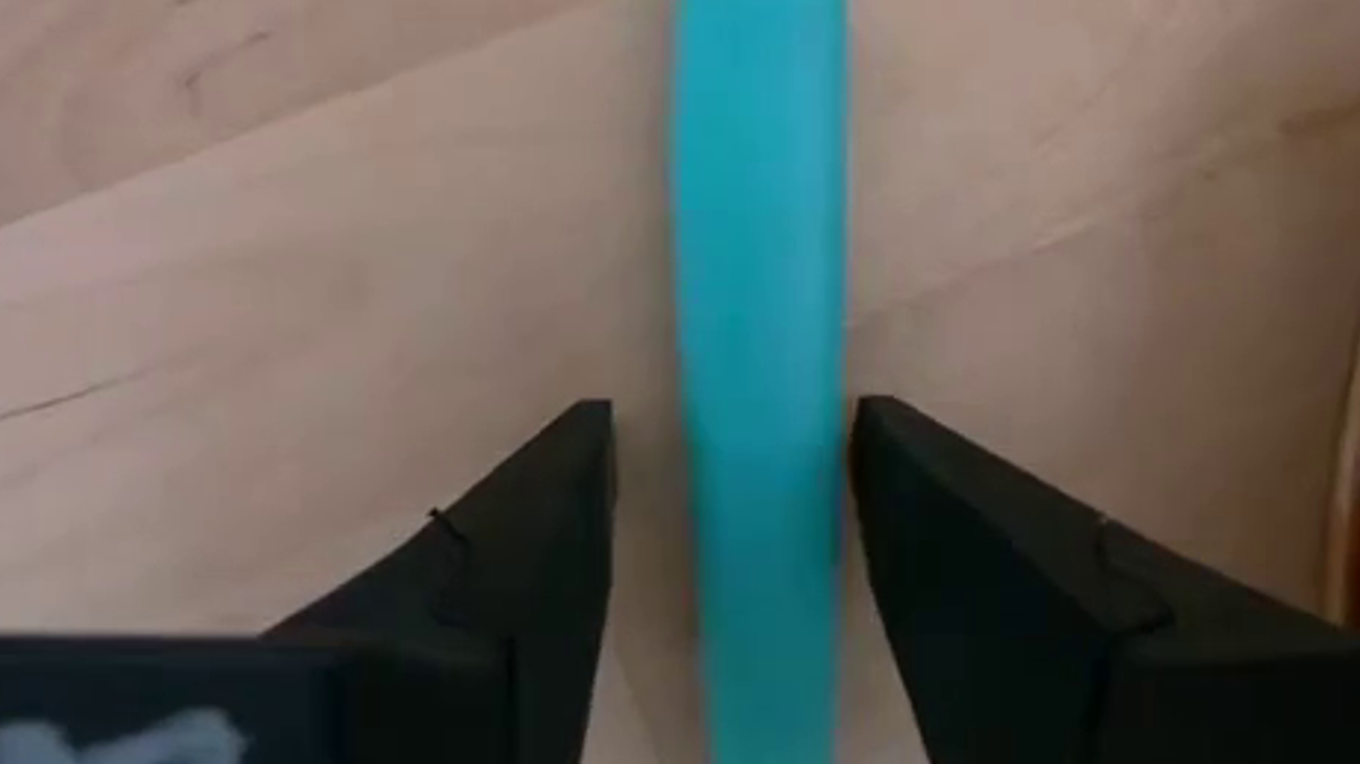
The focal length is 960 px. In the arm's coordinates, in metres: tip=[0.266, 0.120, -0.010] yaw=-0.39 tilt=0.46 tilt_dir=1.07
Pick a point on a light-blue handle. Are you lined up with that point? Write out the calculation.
Light-blue handle: pixel (762, 66)
Where the gripper would land: (731, 432)
Offset right in the picture ≈ 0.001 m
Offset up in the picture ≈ 0.037 m
Picture right, in the arm's axes = (cos(yaw), sin(yaw)) = (cos(-0.39), sin(-0.39)) = (0.925, -0.380)
Picture up, in the arm's axes = (-sin(yaw), cos(yaw)) = (0.380, 0.925)
Move = offset right × picture right + offset up × picture up = 0.001 × (0.925, -0.380) + 0.037 × (0.380, 0.925) = (0.015, 0.034) m
New position = tip + move = (0.266, 0.120) + (0.015, 0.034) = (0.281, 0.154) m
Distance to move = √(0.015² + 0.034²) = 0.037 m
Lined up (within 0.02 m)? 0.037 ≥ 0.02, so no
